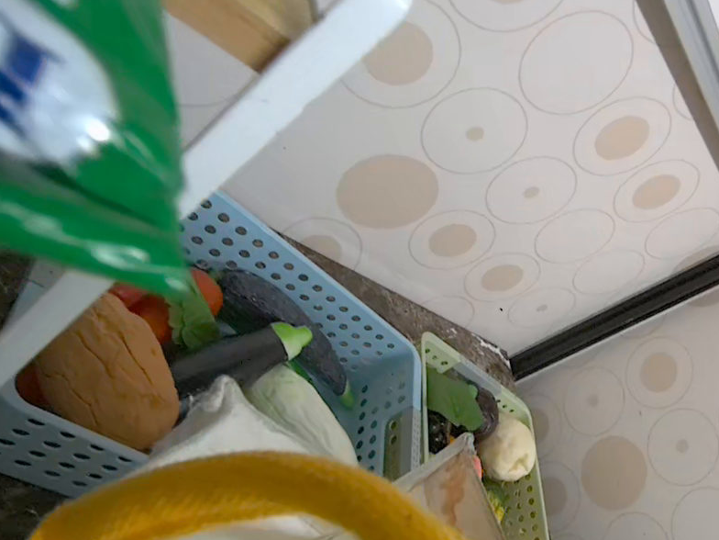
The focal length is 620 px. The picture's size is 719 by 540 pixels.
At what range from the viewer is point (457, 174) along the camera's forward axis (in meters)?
0.665

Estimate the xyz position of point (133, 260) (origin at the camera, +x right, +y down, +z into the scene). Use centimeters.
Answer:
(-2.0, 0.0, 6.7)

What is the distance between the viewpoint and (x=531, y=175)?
26.37 inches

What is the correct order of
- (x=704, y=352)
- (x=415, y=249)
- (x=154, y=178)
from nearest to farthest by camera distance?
(x=154, y=178), (x=415, y=249), (x=704, y=352)

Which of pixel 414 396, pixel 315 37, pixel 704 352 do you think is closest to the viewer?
pixel 315 37

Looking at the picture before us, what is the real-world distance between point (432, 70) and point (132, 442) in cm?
36.1

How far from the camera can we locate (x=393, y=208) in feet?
2.293

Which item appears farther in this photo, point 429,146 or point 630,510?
point 630,510

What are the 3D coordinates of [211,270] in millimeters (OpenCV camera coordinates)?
(-109, 5, 542)

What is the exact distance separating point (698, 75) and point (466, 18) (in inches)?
8.20

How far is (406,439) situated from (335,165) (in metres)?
0.258

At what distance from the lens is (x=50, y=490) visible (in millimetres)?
404

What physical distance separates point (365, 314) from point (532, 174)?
24.7 cm

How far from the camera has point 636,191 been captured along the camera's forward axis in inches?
27.42

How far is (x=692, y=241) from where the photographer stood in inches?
30.92

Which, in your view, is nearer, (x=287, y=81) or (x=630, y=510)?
(x=287, y=81)

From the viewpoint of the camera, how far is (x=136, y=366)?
395 millimetres

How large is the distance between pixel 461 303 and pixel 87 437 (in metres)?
0.579

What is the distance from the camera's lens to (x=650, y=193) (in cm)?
70.2

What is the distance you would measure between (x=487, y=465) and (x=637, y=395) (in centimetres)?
34.5

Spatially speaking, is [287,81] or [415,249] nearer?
[287,81]

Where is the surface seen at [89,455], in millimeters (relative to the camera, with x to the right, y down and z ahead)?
(-139, 96, 368)

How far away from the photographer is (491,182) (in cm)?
67.4
